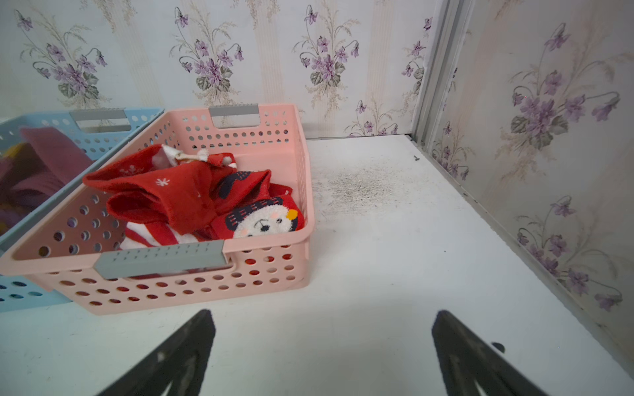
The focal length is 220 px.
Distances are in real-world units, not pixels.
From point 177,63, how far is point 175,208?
36.6 cm

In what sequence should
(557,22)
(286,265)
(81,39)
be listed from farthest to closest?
(81,39), (557,22), (286,265)

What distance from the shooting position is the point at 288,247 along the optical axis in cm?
16.8

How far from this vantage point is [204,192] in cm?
21.5

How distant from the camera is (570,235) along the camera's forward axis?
0.263 meters

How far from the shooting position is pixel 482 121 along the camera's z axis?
37.2cm

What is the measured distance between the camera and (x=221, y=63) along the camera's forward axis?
0.416 m

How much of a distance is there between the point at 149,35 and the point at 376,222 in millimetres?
474

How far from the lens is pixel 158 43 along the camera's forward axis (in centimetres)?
38.7

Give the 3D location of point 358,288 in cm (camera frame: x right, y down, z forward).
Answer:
(3.8, 8.3, 21.7)

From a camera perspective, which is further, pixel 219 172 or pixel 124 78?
pixel 124 78

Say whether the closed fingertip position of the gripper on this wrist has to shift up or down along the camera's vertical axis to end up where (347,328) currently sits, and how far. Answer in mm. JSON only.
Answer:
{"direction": "down", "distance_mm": 55}

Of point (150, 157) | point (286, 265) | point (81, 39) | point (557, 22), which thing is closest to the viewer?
point (286, 265)

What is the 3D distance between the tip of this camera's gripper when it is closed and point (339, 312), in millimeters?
116

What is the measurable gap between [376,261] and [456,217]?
134mm

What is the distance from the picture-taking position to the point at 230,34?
394mm

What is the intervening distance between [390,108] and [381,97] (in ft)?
0.109

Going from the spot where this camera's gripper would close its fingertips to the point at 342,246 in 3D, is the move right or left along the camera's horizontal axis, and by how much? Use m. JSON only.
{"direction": "right", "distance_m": 0.026}

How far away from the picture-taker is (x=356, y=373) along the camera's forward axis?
167 millimetres

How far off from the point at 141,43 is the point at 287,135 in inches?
11.42

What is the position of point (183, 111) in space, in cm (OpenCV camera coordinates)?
(-22.1, -13.0, 36.1)

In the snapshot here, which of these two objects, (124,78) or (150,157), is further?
(124,78)

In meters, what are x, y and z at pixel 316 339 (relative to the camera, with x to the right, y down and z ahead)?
(-0.002, 0.111, 0.184)

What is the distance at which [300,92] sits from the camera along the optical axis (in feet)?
1.514

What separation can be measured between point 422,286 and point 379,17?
42.7cm

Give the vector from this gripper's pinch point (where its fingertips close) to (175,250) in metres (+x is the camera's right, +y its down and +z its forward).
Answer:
(-0.097, -0.017, 0.053)
